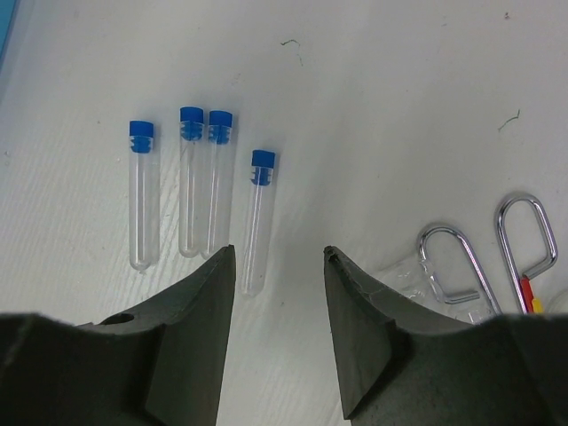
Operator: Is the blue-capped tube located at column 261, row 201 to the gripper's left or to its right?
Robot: left
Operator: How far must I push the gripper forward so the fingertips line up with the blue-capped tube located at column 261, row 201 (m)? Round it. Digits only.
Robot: 0.05
